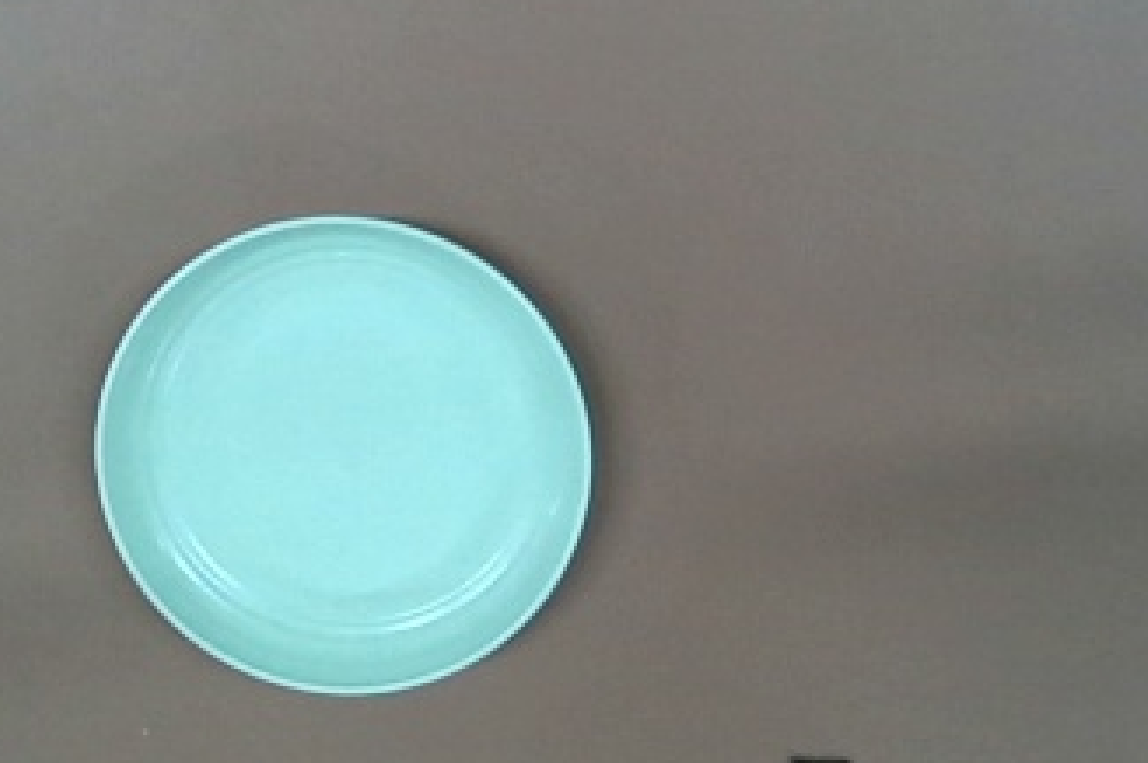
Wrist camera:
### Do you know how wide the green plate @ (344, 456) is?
7.8 in

